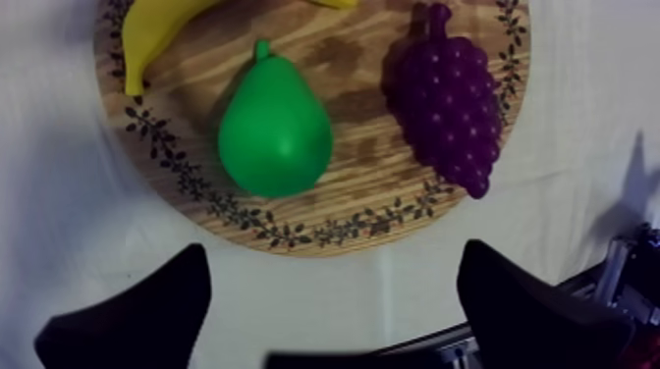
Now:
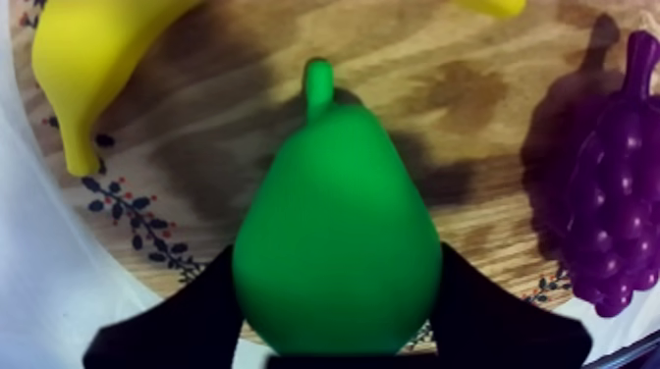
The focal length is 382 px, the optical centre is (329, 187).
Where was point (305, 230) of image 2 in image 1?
[255, 99]
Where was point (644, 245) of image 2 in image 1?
[466, 116]
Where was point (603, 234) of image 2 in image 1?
[436, 115]
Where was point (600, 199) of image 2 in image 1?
[426, 93]
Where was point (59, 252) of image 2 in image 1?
[91, 177]
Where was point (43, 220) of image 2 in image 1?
[85, 150]
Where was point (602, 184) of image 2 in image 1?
[426, 85]
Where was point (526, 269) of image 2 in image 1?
[409, 173]
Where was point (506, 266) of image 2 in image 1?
[393, 171]
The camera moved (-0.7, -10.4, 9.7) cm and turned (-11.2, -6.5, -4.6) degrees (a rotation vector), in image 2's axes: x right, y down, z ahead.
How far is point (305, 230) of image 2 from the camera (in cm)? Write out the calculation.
Same point in image 1: (255, 99)
Lens distortion: small
Corrected for the turn = (255, 99) rotated by (11.2, 6.5, 4.6) degrees = (306, 13)
Parallax in y = 13 - 230 = -217 px
Pixels from centre = 13 - 187 = -174 px
Depth = (focal length * move down - pixels from centre * move ahead) / parallax = (382 * (-10.4) - (-174) * 9.7) / (-217) = (-3972.8 - (-1687.8)) / (-217) = -2285 / (-217) = 10.5 cm
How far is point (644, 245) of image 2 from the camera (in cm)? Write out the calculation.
Same point in image 1: (466, 116)
Lens distortion: too large to triangulate
Depth by eye ~ 11.1 cm
